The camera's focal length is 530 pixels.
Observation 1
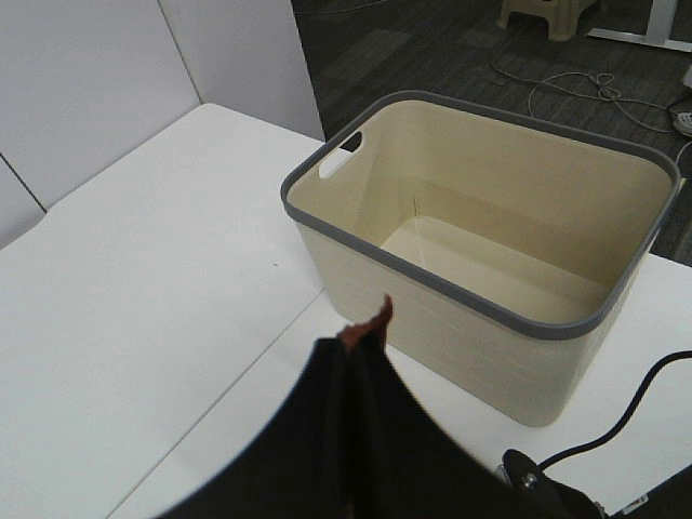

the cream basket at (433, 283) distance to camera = 19in
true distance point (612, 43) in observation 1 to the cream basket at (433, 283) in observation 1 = 94in
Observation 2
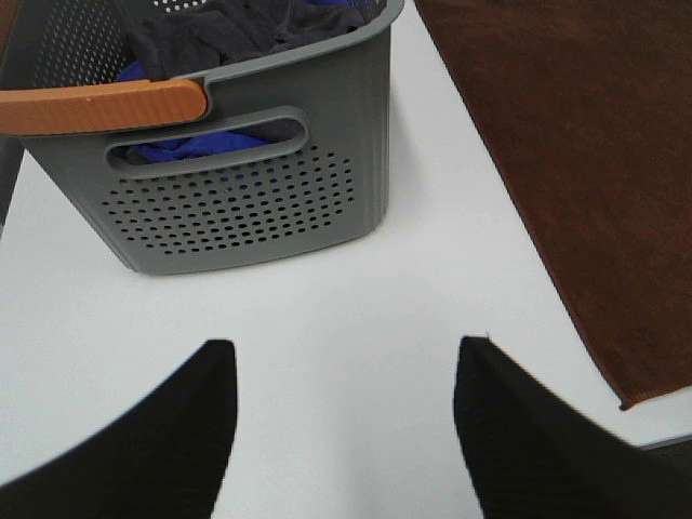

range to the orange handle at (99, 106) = 11in
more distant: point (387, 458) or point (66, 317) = point (66, 317)
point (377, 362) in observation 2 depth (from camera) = 15in
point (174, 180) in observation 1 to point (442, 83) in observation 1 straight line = 68in
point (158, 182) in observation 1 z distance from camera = 41in
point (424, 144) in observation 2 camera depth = 20in
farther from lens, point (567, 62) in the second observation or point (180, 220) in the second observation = point (567, 62) in the second observation
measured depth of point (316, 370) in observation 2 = 15in
